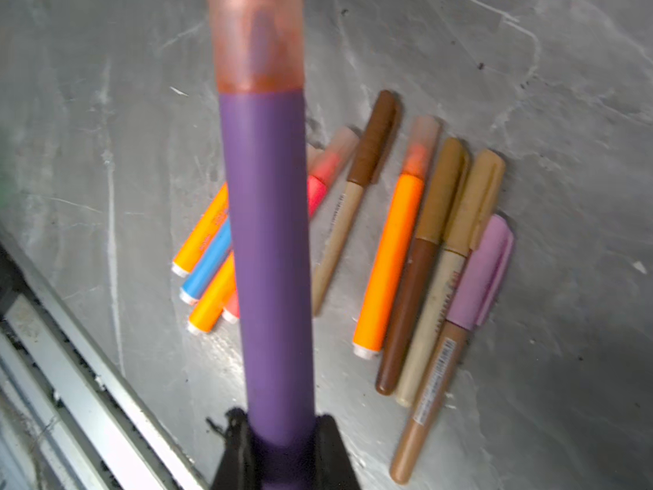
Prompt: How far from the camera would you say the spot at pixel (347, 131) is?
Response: Maybe 24.5 centimeters.

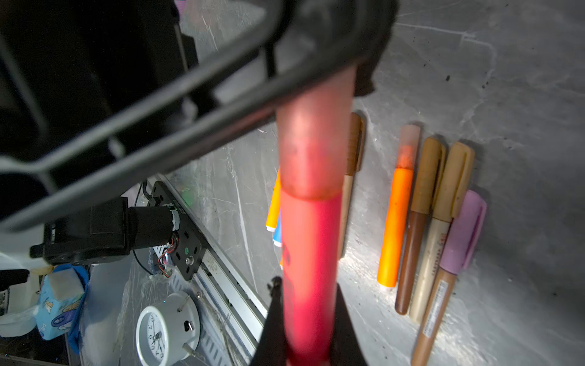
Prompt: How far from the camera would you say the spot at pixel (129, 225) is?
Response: Maybe 29.0 centimeters.

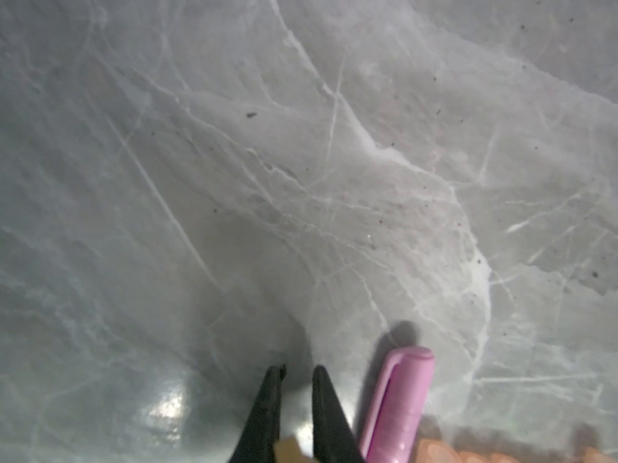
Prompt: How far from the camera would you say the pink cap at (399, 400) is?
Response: Maybe 9.4 centimeters.

